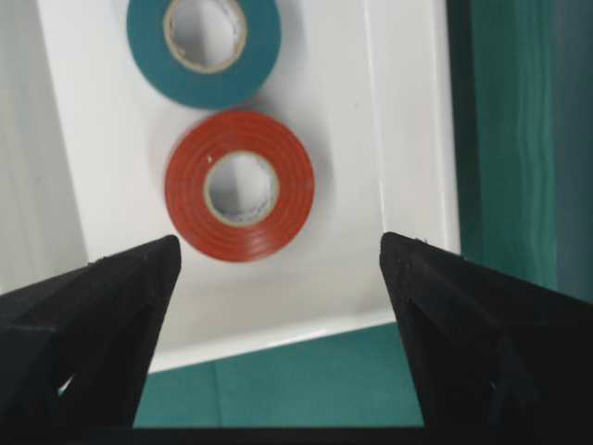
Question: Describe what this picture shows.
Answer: Seen from above between two dark gripper fingers, a white tray on a green surface holds a red roll and a teal roll of tape.

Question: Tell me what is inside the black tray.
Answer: The tray is white; it holds tape rolls.

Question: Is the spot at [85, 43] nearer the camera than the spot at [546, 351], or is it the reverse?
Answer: The spot at [546, 351]

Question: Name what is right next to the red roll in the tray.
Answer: A teal roll of tape.

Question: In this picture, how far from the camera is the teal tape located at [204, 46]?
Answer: 28.5 cm

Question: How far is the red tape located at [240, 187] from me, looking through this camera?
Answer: 30.5 cm

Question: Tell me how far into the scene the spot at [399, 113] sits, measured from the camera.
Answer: 30.9 cm

